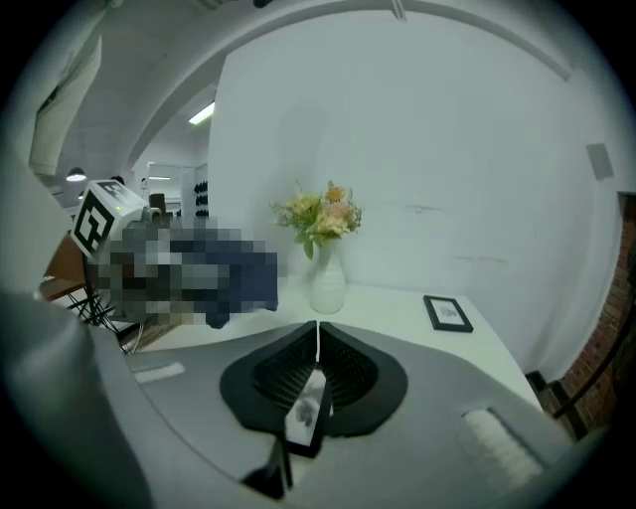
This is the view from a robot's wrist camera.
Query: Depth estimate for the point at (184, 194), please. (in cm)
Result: 344.1 cm
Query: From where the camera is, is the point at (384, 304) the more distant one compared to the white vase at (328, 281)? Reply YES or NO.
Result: YES
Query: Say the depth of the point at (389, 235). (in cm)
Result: 46.9 cm
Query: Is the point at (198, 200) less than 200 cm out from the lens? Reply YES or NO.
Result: NO
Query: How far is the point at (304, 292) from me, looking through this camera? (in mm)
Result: 480 mm
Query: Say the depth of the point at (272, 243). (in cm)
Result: 61.9 cm
